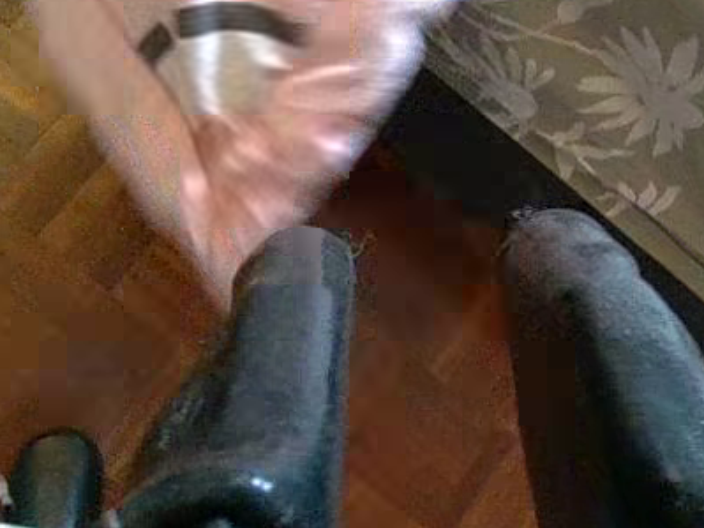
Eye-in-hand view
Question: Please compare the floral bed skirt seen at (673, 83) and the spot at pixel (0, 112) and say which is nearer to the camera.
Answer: floral bed skirt seen at (673, 83)

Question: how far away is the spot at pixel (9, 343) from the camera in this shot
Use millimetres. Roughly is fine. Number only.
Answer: 632

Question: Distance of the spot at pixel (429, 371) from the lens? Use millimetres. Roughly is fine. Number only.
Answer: 720

